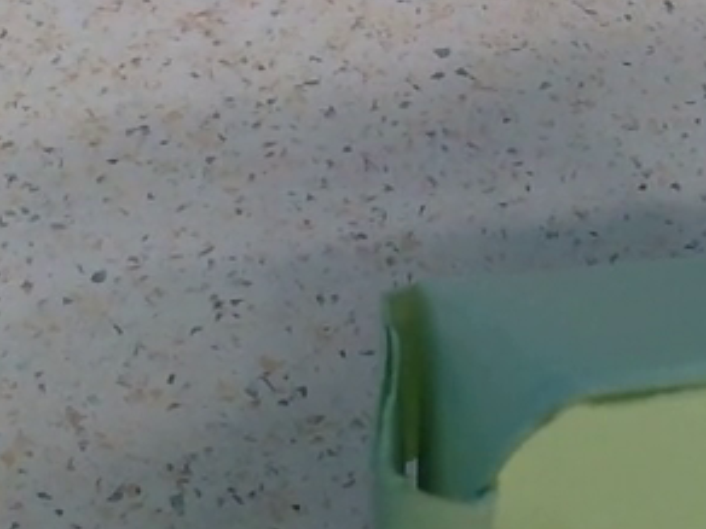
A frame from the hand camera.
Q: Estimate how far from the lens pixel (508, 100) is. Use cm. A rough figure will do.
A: Roughly 25 cm from the viewpoint.
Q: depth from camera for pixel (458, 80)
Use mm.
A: That's 252 mm.
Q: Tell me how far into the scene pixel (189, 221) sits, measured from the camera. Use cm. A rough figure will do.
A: Maybe 22 cm.
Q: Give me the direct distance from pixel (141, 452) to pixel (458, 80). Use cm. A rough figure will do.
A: My estimate is 13 cm.
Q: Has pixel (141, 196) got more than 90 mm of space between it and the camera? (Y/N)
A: Y.
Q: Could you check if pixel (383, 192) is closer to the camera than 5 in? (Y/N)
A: N.
